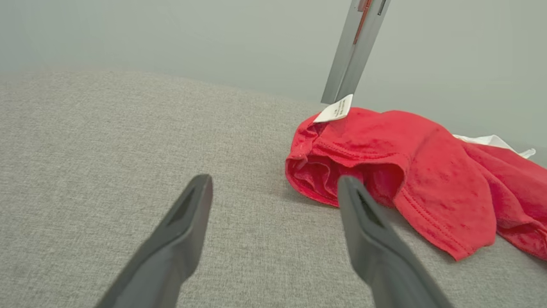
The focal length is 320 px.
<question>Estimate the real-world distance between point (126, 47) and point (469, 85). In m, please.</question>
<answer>About 0.81 m.</answer>
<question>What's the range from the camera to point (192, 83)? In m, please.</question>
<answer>About 0.44 m.</answer>
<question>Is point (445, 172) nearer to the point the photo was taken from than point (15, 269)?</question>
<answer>No.</answer>
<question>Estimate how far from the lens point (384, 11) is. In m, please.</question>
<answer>About 0.67 m.</answer>
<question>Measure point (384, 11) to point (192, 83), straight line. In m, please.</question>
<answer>About 0.47 m.</answer>
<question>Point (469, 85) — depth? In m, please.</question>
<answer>About 0.76 m.</answer>
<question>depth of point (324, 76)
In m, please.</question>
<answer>About 0.75 m.</answer>
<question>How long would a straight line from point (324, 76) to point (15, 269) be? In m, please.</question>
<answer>About 0.69 m.</answer>
